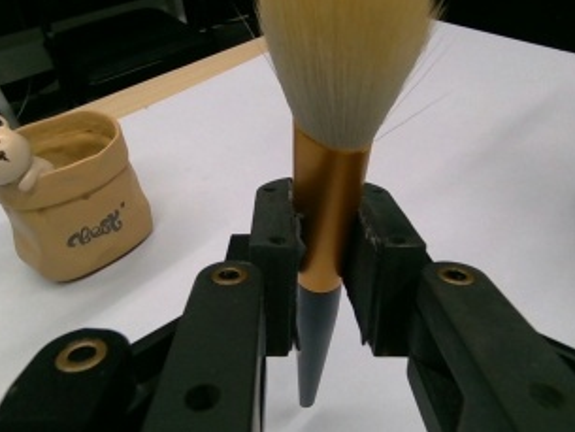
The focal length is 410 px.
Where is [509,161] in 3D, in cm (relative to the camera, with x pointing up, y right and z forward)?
(4.4, 17.7, 32.1)

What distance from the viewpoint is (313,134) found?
8.1cm

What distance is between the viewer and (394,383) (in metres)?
0.20

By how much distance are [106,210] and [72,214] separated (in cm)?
1.9

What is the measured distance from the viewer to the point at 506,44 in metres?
0.49

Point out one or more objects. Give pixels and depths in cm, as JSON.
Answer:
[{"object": "makeup brush", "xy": [327, 227], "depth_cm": 9.3}]

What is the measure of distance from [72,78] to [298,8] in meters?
1.20

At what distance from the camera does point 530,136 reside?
0.34 metres

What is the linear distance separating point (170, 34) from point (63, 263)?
110.3 cm

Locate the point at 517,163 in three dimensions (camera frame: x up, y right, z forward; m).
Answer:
(0.042, 0.182, 0.320)

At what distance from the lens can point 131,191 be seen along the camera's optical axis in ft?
0.84

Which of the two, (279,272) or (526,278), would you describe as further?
(526,278)

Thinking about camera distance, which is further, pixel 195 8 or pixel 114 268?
pixel 195 8

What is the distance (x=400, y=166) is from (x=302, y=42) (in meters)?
0.27

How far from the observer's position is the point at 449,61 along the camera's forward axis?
1.502 ft

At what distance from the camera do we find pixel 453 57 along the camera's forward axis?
466 millimetres

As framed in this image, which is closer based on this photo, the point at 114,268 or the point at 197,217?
the point at 114,268

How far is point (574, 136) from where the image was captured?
0.34 metres
